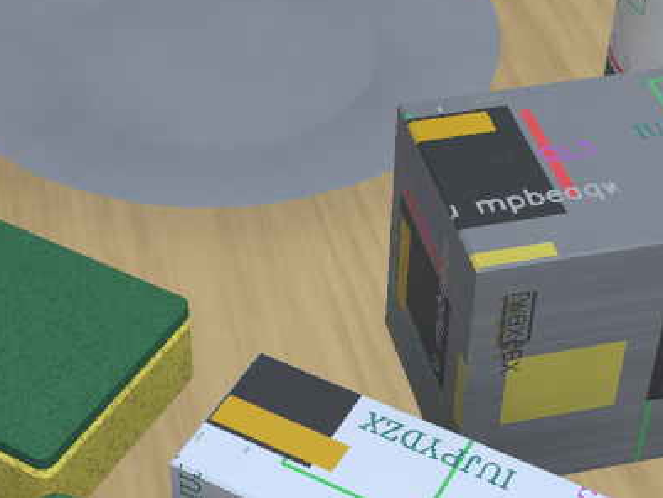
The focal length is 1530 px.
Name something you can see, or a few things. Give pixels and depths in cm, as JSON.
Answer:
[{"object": "plate", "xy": [212, 46], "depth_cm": 53.0}]

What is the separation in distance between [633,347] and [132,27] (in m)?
0.244

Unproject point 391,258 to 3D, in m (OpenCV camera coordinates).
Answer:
(0.016, 0.002, 0.416)

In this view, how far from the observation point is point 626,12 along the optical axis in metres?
0.425

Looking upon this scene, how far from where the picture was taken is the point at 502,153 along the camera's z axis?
368 mm

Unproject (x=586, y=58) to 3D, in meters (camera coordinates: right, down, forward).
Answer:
(0.089, -0.067, 0.535)

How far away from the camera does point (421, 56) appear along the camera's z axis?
20.35 inches

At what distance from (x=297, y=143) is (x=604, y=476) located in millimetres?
151

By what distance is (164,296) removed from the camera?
399 millimetres

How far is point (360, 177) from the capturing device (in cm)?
46.2

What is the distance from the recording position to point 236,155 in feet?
1.571

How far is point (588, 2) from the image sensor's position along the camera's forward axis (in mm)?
562

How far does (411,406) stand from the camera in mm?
413
